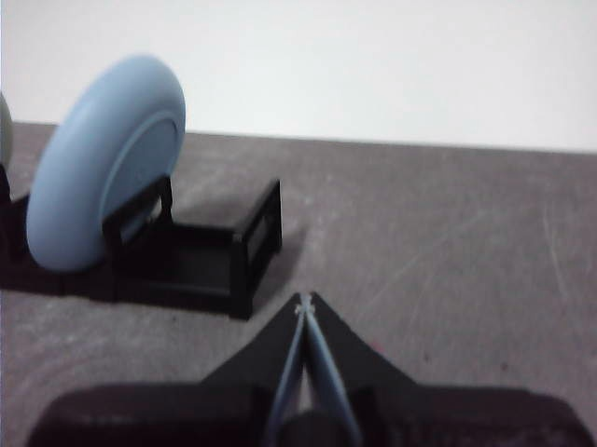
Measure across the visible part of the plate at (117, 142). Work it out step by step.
Actual span ≈ 17.5 cm
Edges: (31, 253), (174, 75)
Span in the image = sqrt((174 - 31)^2 + (253 - 75)^2) = 228 px
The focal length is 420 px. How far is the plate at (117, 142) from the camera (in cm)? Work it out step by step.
Depth = focal length * actual span / span in the image = 420 * 17.5 / 228 = 32.2 cm
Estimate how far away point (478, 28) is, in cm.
68.7
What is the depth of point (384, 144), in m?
0.763
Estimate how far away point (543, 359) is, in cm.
30.3
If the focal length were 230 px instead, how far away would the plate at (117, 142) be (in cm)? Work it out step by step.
Depth = focal length * actual span / span in the image = 230 * 17.5 / 228 = 17.7 cm
